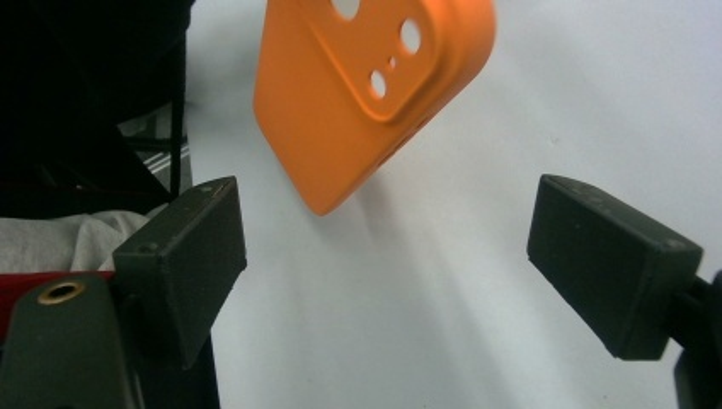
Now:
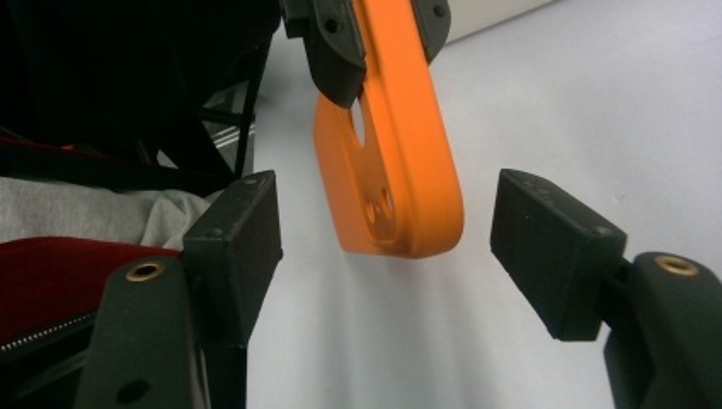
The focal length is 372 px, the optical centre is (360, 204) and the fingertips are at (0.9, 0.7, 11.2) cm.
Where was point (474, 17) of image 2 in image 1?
out of view
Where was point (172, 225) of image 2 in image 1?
[106, 246]
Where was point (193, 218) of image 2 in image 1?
[129, 235]
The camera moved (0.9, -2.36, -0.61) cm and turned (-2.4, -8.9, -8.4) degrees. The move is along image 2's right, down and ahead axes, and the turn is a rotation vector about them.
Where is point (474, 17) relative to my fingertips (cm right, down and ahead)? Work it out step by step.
Match in image 1: out of view, so can't triangulate
Depth by eye ≈ 29.3 cm
Right of the camera = (x - centre x) · depth / focal length = (474 - 360) · 29.3 / 372 = 9.0 cm
Down from the camera = (y - centre y) · depth / focal length = (17 - 204) · 29.3 / 372 = -14.7 cm
From the fingertips = (right, down, depth) - fingertips = (9.0, -14.7, 29.3) - (0.9, 0.7, 11.2) = (8.1, -15.4, 18.1) cm
Between the fingers? no
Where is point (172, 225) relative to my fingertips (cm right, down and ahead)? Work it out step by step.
Match in image 1: (106, 246)
Lens distortion: small
Without the rotation = (106, 246) rotated by (2.4, 8.9, 8.4) degrees = (181, 197)
Disparity in y = 197 - 225 = -28 px
Pixels from centre = 197 - 204 = -7 px
Depth = (focal length · move down - pixels from centre · move ahead) / disparity = (372 · (-2.36) - (-7) · (-0.61)) / (-28) = (-877.92 - 4.27) / (-28) = -882.19 / (-28) = 31.5 cm
Right of the camera = (x - centre x) · depth / focal length = (172 - 360) · 31.5 / 372 = -15.9 cm
Down from the camera = (y - centre y) · depth / focal length = (225 - 204) · 31.5 / 372 = 1.8 cm
From the fingertips = (right, down, depth) - fingertips = (-15.9, 1.8, 31.5) - (0.9, 0.7, 11.2) = (-16.8, 1.1, 20.3) cm
Between the fingers? no
